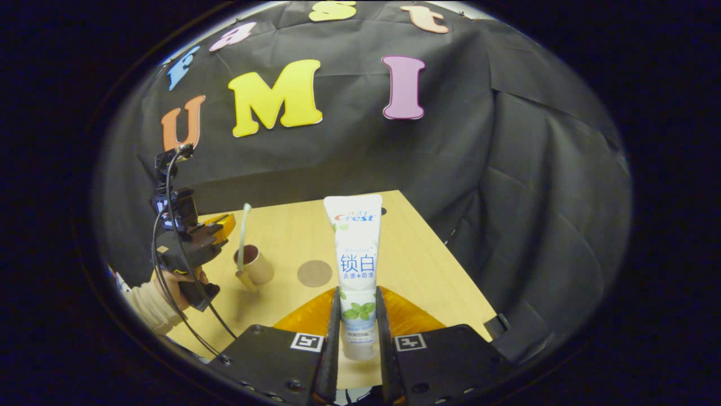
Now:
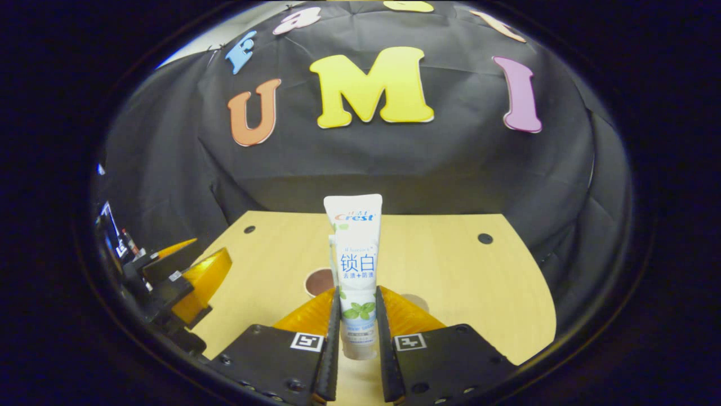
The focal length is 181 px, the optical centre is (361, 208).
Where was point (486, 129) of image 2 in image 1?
[366, 123]
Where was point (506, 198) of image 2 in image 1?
[395, 177]
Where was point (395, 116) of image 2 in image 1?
[292, 121]
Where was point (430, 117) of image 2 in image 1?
[319, 119]
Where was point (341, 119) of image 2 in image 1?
[250, 128]
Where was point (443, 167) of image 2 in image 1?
[332, 157]
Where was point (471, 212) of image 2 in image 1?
[366, 192]
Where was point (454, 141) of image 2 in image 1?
[340, 136]
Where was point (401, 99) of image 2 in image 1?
[296, 107]
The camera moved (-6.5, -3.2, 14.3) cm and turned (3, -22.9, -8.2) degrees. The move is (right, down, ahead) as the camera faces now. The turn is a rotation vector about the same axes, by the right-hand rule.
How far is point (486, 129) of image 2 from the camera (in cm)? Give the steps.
Match in image 1: (366, 123)
Lens distortion: too large to triangulate
Depth ~ 37.2 cm
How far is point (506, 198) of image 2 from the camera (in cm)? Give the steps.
Match in image 1: (395, 177)
Lens distortion: too large to triangulate
Depth ~ 47.4 cm
